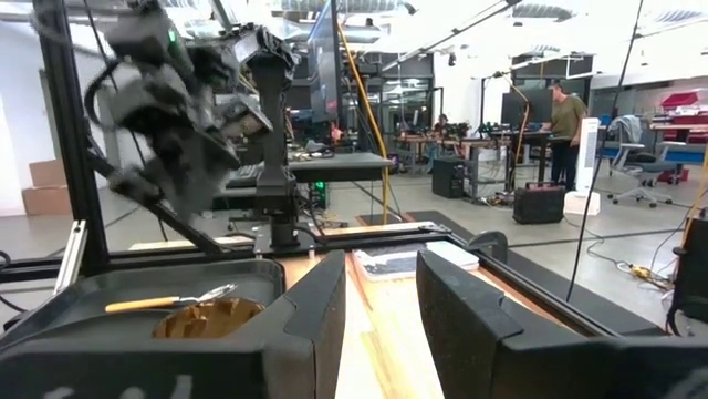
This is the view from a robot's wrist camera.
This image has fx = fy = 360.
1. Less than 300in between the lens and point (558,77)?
yes
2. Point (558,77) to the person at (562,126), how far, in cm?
163.1cm
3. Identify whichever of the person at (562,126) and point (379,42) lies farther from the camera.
point (379,42)
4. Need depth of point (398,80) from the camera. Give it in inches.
214.9in
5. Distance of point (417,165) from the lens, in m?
5.699m
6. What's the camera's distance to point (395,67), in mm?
5445mm
